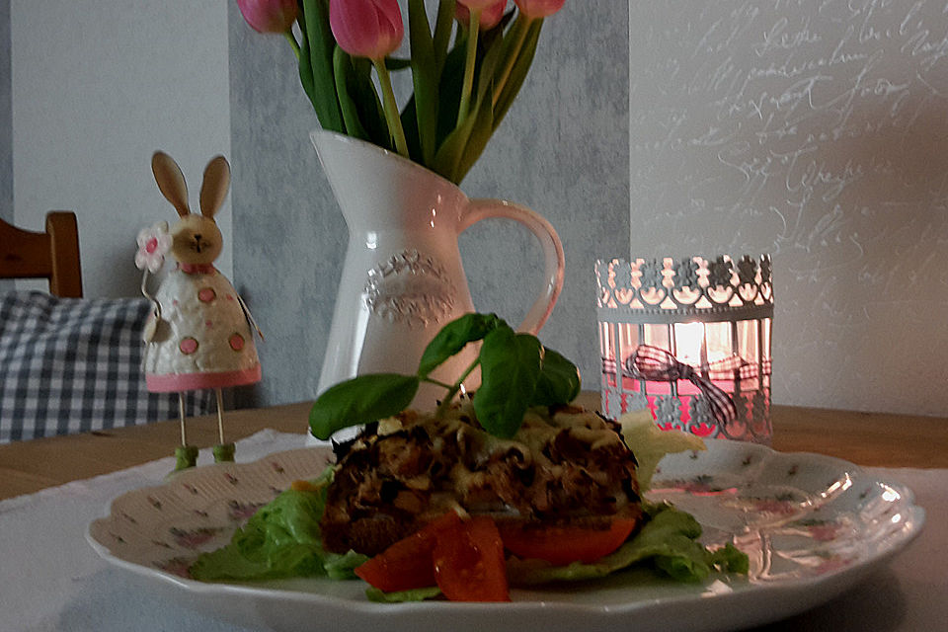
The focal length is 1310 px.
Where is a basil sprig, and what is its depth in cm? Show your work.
Location: (495, 394)
Opposite edges: (313, 404), (572, 362)
Apparent size = sqrt((572 - 313)^2 + (404 - 362)^2) = 262 px
Real size ≈ 8.5 cm
Distance = focal length * real size / apparent size = 1310 * 8.5 / 262 = 42.5 cm
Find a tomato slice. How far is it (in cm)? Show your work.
Location: (565, 541)
Opposite edges: (504, 544), (628, 536)
Apparent size = sqrt((628 - 504)^2 + (544 - 536)^2) = 124 px
Real size ≈ 3.9 cm
Distance = focal length * real size / apparent size = 1310 * 3.9 / 124 = 41.2 cm
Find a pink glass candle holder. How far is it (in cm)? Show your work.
Location: (694, 336)
Opposite edges: (597, 261), (771, 431)
Apparent size = sqrt((771 - 597)^2 + (431 - 261)^2) = 243 px
Real size ≈ 11.9 cm
Distance = focal length * real size / apparent size = 1310 * 11.9 / 243 = 64.2 cm
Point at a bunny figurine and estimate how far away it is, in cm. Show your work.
Location: (196, 302)
Opposite edges: (166, 154), (196, 462)
Apparent size = sqrt((196 - 166)^2 + (462 - 154)^2) = 309 px
Real size ≈ 13.7 cm
Distance = focal length * real size / apparent size = 1310 * 13.7 / 309 = 58.1 cm
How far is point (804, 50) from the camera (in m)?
0.817
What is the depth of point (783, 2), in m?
0.823
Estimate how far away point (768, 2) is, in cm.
83.0
